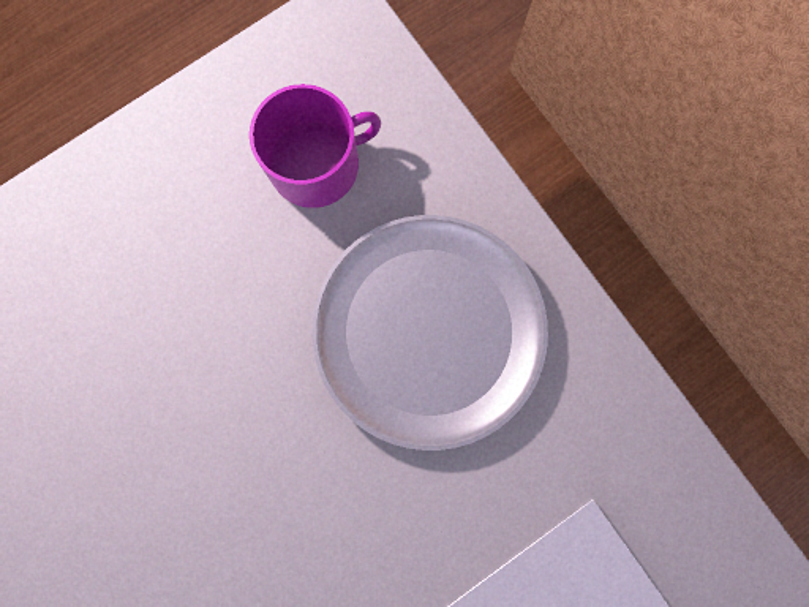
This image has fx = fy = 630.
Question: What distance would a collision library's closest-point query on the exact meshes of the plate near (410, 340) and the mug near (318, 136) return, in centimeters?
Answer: about 5 cm

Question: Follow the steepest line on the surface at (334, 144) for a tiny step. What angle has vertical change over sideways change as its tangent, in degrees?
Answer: about 0 degrees

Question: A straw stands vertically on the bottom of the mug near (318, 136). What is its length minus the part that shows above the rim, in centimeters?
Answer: about 7 cm

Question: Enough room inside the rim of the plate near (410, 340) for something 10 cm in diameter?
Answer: yes

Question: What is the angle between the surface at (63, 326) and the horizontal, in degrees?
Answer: about 0 degrees

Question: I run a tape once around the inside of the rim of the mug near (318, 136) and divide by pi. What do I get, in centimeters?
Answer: about 9 cm

